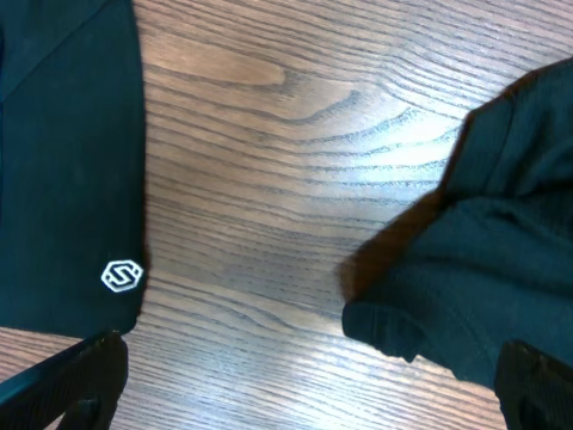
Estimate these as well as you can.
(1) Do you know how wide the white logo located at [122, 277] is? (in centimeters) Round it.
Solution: 2 centimeters
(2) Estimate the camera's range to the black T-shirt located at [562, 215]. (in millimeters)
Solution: 191 millimeters
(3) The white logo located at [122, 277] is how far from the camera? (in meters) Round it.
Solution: 0.20 meters
